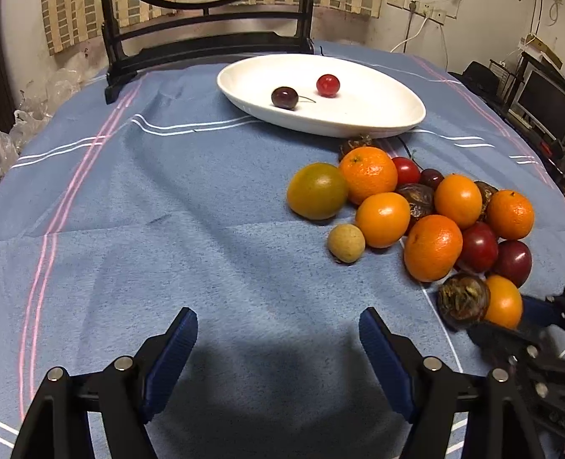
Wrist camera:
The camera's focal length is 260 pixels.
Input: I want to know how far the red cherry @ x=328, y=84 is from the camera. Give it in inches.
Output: 11.2 inches.
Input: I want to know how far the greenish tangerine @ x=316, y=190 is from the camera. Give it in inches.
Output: 6.2 inches.
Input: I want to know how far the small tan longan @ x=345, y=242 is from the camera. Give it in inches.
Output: 5.8 inches.
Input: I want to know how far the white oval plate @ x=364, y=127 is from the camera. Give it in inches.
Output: 7.8 inches.
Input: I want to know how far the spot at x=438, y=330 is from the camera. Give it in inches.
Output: 5.0 inches.
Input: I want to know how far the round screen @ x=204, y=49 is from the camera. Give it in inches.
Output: 14.0 inches.
